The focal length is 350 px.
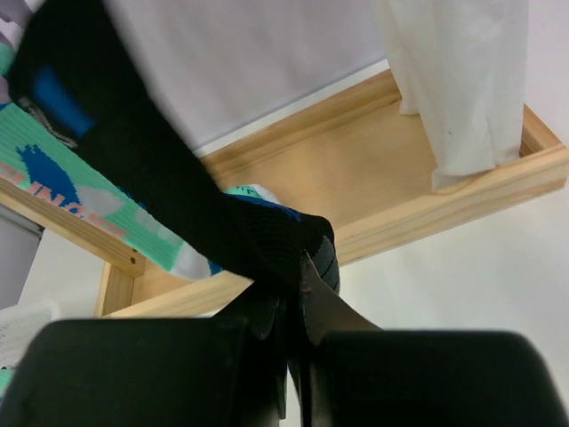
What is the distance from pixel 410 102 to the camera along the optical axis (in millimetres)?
446

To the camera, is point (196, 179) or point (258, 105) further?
point (258, 105)

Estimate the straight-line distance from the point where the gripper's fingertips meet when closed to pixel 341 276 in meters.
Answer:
0.256

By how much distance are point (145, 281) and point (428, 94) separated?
0.450 m

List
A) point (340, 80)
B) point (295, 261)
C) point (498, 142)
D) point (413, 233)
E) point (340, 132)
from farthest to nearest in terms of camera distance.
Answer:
point (340, 80) → point (340, 132) → point (413, 233) → point (498, 142) → point (295, 261)

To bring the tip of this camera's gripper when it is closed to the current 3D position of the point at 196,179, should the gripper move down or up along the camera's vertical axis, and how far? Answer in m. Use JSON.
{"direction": "up", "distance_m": 0.029}

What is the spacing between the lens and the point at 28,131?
0.216 m

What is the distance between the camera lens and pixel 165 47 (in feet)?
1.782

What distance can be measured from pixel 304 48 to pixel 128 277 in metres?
0.460

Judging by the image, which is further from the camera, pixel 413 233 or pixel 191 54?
pixel 191 54

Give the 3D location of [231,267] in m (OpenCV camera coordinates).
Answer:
(-0.017, 0.015, 0.101)

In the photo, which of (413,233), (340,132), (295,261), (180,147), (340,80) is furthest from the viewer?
(340,80)

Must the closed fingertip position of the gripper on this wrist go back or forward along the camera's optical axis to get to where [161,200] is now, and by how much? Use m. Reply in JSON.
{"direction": "back", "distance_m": 0.056}

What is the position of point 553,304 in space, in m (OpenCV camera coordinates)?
(0.227, 0.078, 0.295)

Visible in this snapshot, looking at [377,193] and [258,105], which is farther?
[258,105]

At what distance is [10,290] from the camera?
2.301 feet

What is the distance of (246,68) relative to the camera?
58.8 centimetres

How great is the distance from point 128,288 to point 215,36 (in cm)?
40.8

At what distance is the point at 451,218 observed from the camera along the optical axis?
0.358m

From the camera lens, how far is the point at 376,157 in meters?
0.462

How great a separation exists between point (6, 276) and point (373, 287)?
0.752 m

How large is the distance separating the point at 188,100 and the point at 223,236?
581 mm

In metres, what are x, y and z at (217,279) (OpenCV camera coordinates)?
(-0.082, 0.075, 0.399)

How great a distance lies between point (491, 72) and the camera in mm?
220

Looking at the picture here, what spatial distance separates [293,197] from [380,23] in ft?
0.767

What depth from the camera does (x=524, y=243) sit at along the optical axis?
332 mm

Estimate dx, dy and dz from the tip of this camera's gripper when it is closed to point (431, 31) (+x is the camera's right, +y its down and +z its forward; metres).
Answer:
(0.094, -0.140, 0.079)
